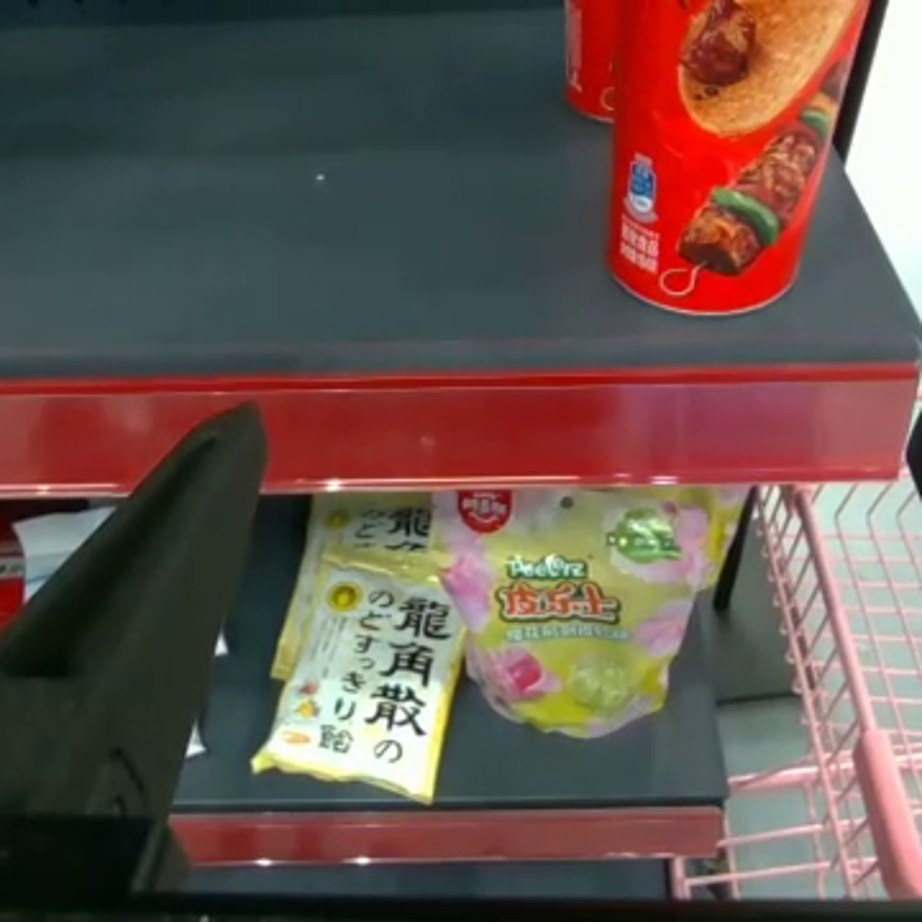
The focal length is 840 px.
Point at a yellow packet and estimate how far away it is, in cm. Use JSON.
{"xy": [359, 726], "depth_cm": 59.6}
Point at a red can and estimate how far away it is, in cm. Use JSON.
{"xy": [731, 62], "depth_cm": 22.1}
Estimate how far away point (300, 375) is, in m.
0.272
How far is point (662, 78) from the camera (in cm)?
23.2
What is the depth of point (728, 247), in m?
0.262
